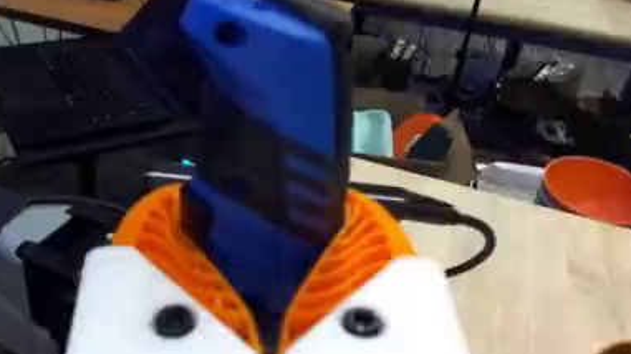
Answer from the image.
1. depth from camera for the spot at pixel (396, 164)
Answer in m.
0.958 metres.
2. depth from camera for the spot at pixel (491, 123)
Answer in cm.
293.0 centimetres.
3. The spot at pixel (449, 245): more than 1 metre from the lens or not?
No.
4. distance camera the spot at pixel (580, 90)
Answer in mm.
3074 millimetres.
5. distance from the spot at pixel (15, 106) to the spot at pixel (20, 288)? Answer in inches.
20.3 inches.
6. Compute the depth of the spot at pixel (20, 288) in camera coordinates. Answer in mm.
368 millimetres.
